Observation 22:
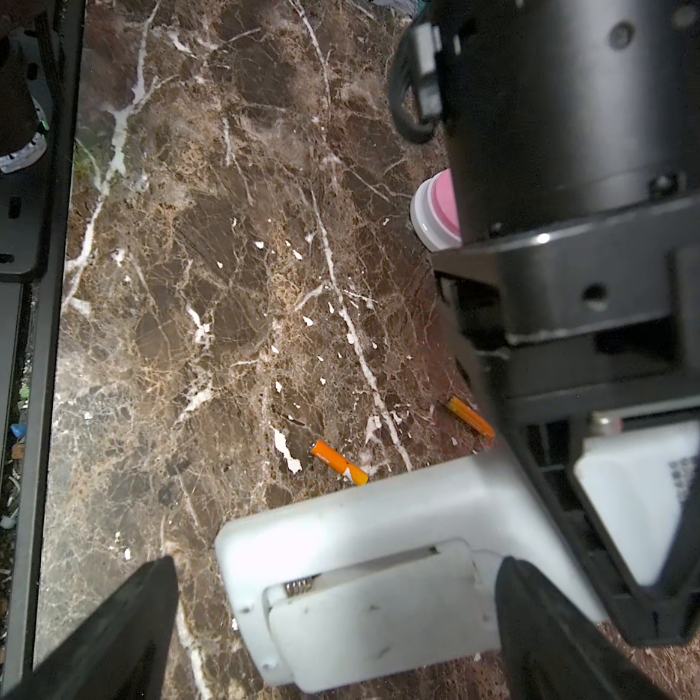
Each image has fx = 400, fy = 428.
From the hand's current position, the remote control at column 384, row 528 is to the right.
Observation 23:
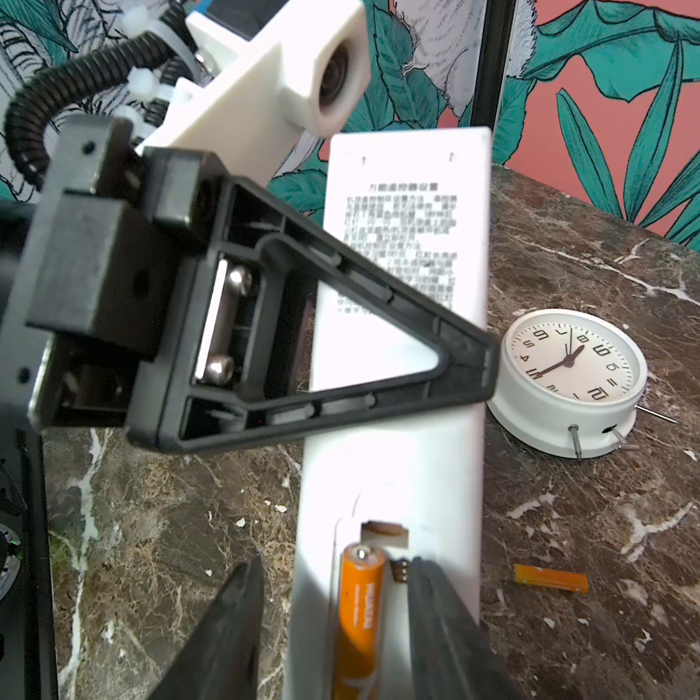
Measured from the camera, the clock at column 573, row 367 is 320mm away.
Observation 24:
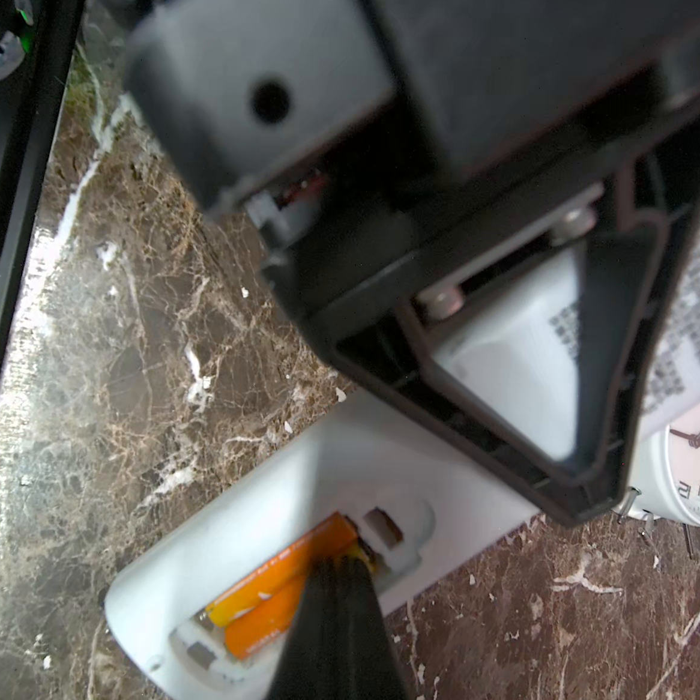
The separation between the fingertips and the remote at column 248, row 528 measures 22mm.
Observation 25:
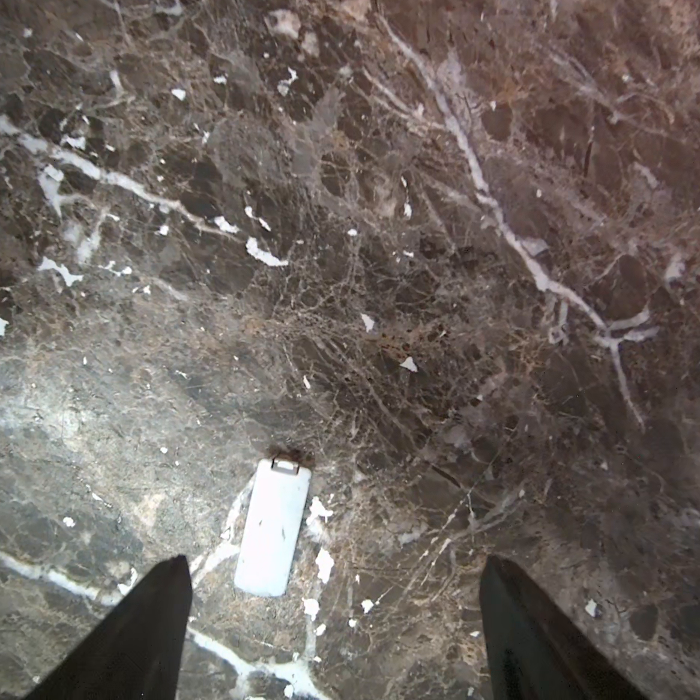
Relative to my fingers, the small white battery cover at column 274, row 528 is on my left.
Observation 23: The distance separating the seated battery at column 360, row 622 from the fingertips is 11mm.
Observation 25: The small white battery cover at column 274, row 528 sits 187mm from the camera.
